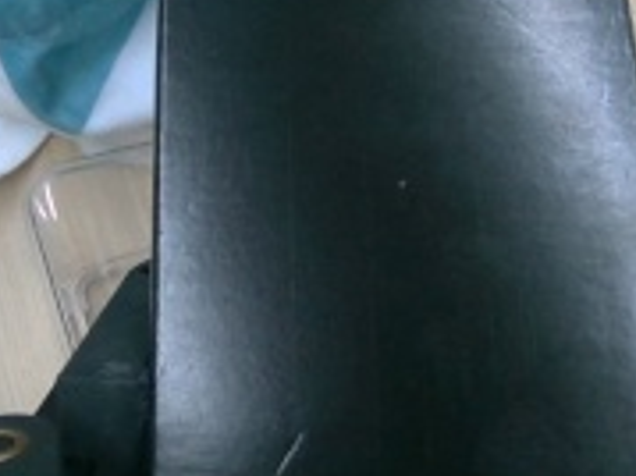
measured depth of the tray at pixel column 94, row 236: 0.268 meters.
camera range to the box at pixel column 406, row 190: 0.079 meters.
the surface at column 417, row 232 camera range: 0.078 meters.
